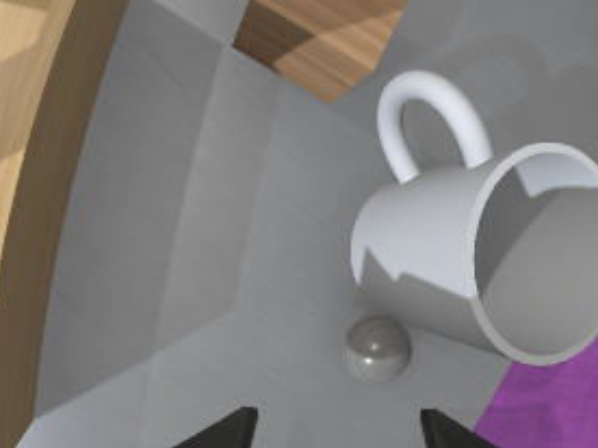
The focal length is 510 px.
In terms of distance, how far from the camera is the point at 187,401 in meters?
0.195

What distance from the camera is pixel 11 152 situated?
11.6 centimetres

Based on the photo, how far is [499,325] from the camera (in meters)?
0.180

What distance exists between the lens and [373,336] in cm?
18.9

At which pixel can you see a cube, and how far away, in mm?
(326, 7), 161 mm

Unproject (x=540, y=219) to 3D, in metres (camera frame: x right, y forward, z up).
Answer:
(0.093, 0.182, 0.000)

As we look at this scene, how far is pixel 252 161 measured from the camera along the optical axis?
203mm

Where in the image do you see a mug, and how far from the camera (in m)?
[521,239], 0.197 m

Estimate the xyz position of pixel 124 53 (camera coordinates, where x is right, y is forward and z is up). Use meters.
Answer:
(-0.072, 0.190, 0.067)

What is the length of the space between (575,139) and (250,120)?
17.6 centimetres

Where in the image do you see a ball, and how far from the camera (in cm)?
[378, 349], 18.6 cm

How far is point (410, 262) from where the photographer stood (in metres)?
0.159

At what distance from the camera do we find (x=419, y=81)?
0.496ft

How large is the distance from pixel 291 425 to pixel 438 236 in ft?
0.366

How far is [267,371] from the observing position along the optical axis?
203 mm
